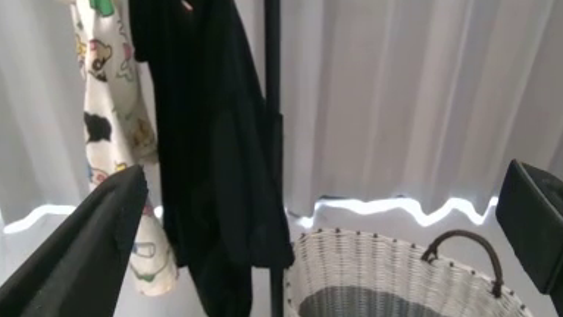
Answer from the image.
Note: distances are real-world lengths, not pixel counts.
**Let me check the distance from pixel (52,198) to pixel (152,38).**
1.25 meters

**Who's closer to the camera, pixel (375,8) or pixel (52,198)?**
pixel (375,8)

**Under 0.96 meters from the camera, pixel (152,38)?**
yes

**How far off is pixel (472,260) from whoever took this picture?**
1.54 meters

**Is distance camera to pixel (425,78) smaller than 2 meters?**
yes

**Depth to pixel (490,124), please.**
1.59 meters

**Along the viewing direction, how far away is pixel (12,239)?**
1.56 meters

